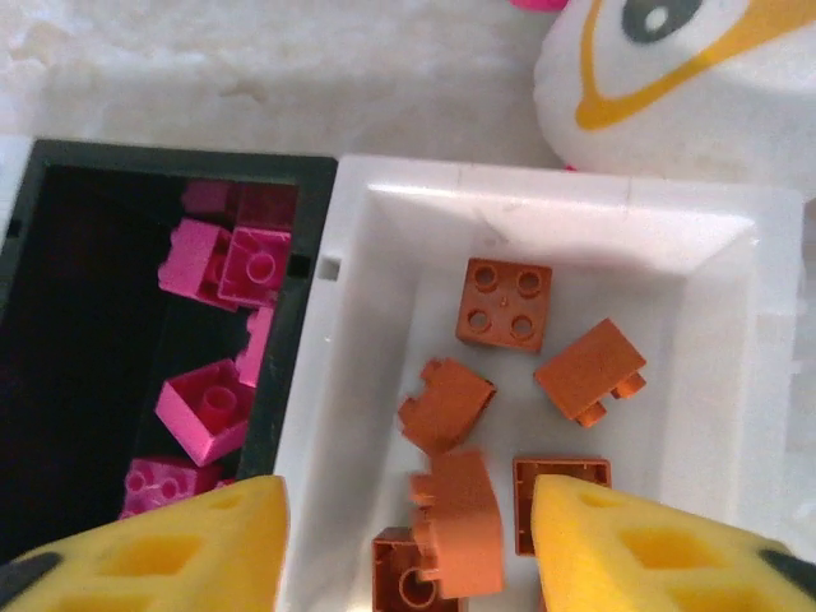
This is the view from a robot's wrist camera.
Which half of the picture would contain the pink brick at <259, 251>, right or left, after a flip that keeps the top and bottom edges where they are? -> Right
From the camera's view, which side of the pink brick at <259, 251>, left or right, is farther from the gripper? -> Left
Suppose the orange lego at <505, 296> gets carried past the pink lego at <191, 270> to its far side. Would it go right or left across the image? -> Left
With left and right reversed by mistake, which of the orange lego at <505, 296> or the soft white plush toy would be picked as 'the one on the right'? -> The orange lego
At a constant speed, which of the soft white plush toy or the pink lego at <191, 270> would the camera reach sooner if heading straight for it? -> The soft white plush toy
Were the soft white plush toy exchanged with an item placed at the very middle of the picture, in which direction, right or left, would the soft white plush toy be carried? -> Left
